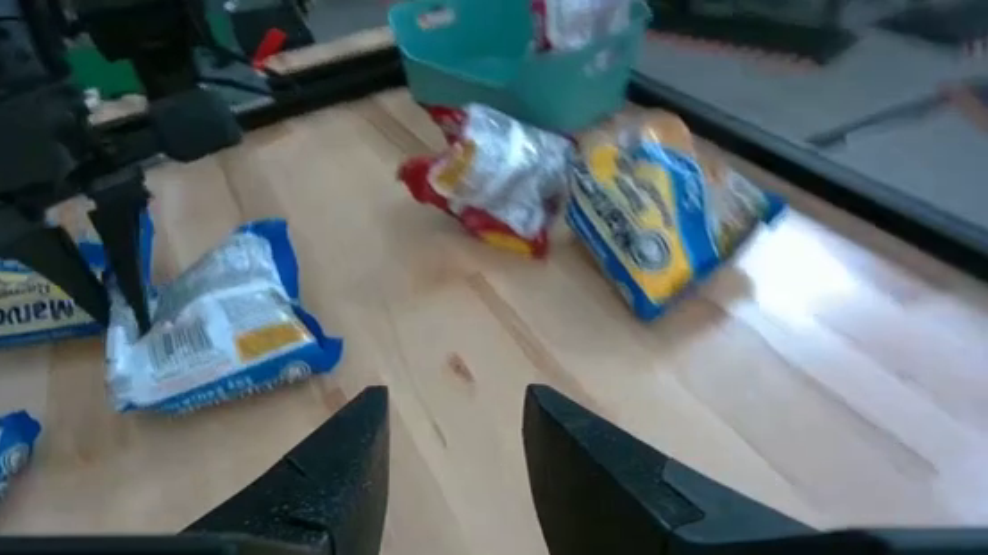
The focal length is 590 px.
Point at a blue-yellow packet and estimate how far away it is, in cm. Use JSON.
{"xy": [665, 213], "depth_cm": 31.3}
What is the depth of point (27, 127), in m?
0.22
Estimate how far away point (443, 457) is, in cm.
27.4
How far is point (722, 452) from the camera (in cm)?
26.0
